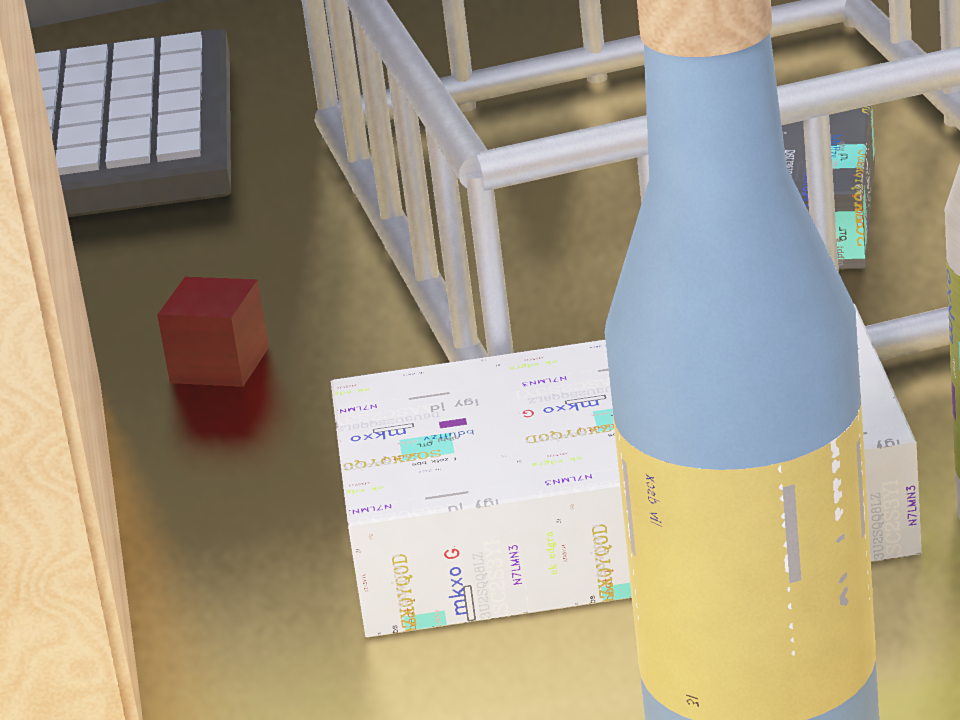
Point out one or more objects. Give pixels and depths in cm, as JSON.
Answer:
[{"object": "cube", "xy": [213, 331], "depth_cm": 100.9}]

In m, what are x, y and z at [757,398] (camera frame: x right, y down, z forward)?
(0.064, 0.009, 0.713)

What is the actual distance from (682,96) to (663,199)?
0.092 ft

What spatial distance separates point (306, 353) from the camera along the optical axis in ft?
3.387

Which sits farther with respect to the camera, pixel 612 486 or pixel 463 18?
pixel 463 18

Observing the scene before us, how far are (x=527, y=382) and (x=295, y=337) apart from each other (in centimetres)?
14.5

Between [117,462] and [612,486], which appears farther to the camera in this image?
[117,462]

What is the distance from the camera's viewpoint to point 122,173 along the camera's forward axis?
1.138m

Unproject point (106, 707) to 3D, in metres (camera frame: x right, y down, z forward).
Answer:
(-0.100, 0.093, 0.823)

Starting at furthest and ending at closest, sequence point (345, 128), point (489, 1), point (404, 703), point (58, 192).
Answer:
point (489, 1) > point (345, 128) > point (58, 192) > point (404, 703)

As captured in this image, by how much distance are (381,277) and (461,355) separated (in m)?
0.090

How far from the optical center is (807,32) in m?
1.214

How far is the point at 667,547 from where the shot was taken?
74.1 centimetres

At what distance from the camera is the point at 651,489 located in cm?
73.6

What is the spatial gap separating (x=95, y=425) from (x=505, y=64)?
332 mm

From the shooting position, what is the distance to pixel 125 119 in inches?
46.28

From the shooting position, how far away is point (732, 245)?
705 mm

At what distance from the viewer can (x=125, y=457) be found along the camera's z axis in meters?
0.986
